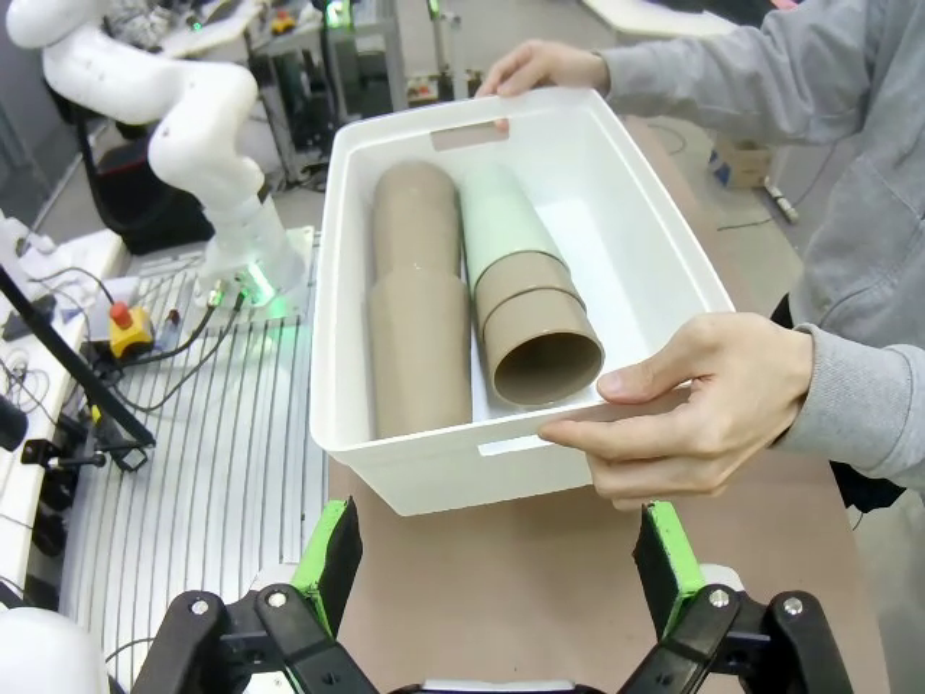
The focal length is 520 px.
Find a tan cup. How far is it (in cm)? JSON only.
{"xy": [415, 208], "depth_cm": 44.9}
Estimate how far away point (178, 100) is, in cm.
58.5
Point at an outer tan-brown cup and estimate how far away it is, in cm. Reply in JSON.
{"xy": [528, 271], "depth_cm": 37.7}
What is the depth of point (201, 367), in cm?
83.9
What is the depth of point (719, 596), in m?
0.091
